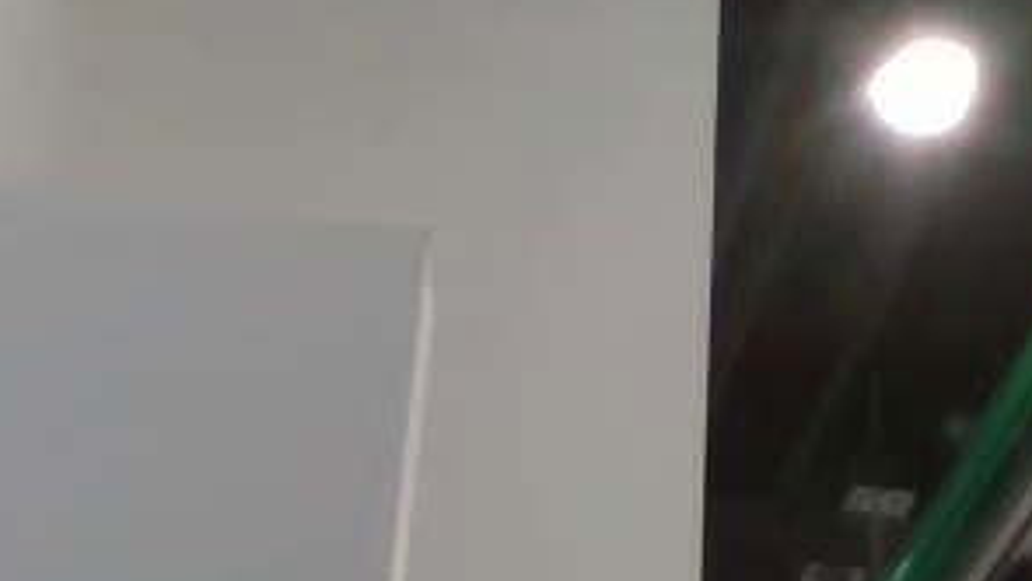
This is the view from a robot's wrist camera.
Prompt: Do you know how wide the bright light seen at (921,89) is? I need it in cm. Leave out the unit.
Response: 18.7

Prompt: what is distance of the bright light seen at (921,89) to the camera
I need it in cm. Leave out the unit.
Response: 373.6

